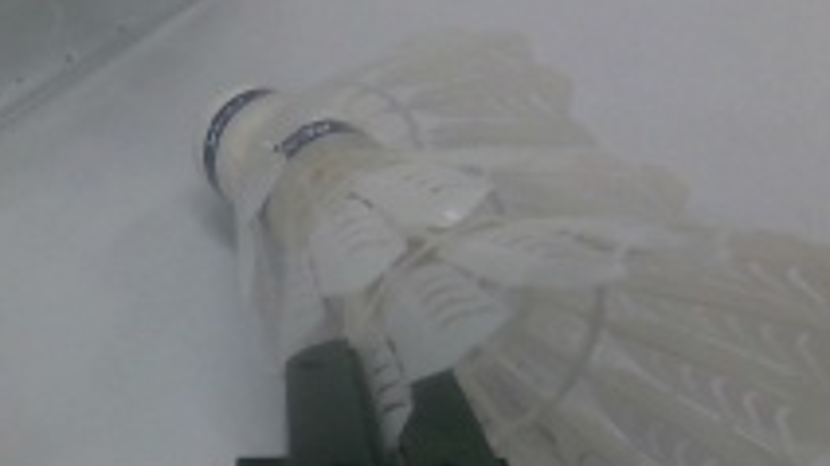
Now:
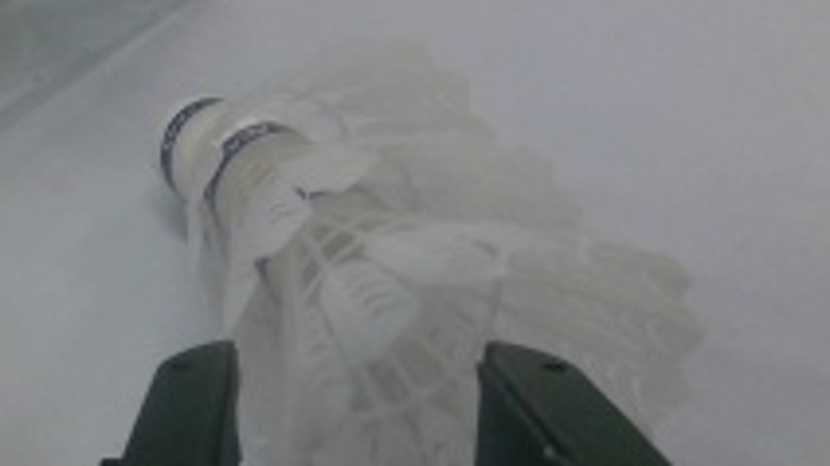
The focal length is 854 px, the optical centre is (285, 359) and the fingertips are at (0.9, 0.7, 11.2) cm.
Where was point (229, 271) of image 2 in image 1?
[285, 283]
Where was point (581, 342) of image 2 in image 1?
[707, 364]
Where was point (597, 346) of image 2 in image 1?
[728, 368]
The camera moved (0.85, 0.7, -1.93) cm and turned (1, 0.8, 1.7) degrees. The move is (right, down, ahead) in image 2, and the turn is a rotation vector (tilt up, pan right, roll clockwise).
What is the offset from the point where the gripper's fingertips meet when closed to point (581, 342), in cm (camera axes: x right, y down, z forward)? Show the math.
In image 1: (707, 364)
Lens distortion: small
Corrected for the turn = (707, 364) rotated by (-1, -0.8, -1.7) degrees = (693, 367)
Disparity in x = 693 − 581 = 112 px
Pixels from centre = 693 − 285 = 408 px
Depth = (focal length × move right − pixels from centre × move ahead) ÷ disparity = (854 × 0.85 − 408 × (-1.93)) ÷ 112 = (725.9 − (-787.44)) ÷ 112 = 1513.34 ÷ 112 = 13.5 cm
Right of the camera = (x − centre x) × depth ÷ focal length = (581 − 285) × 13.5 ÷ 854 = 4.7 cm
Down from the camera = (y − centre y) × depth ÷ focal length = (342 − 359) × 13.5 ÷ 854 = -0.3 cm
From the fingertips = (right, down, depth) − fingertips = (4.7, -0.3, 13.5) − (0.9, 0.7, 11.2) = (3.8, -1.0, 2.3) cm
Between the fingers? no
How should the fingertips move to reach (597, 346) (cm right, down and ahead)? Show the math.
In image 1: (728, 368)
Lens distortion: small
Corrected for the turn = (728, 368) rotated by (-1, -0.8, -1.7) degrees = (713, 370)
Disparity in x = 713 − 597 = 116 px
Pixels from centre = 713 − 285 = 428 px
Depth = (focal length × move right − pixels from centre × move ahead) ÷ disparity = (854 × 0.85 − 428 × (-1.93)) ÷ 116 = (725.9 − (-826.04)) ÷ 116 = 1551.94 ÷ 116 = 13.4 cm
Right of the camera = (x − centre x) × depth ÷ focal length = (597 − 285) × 13.4 ÷ 854 = 4.9 cm
Down from the camera = (y − centre y) × depth ÷ focal length = (346 − 359) × 13.4 ÷ 854 = -0.2 cm
From the fingertips = (right, down, depth) − fingertips = (4.9, -0.2, 13.4) − (0.9, 0.7, 11.2) = (4.0, -0.9, 2.2) cm
Between the fingers? no
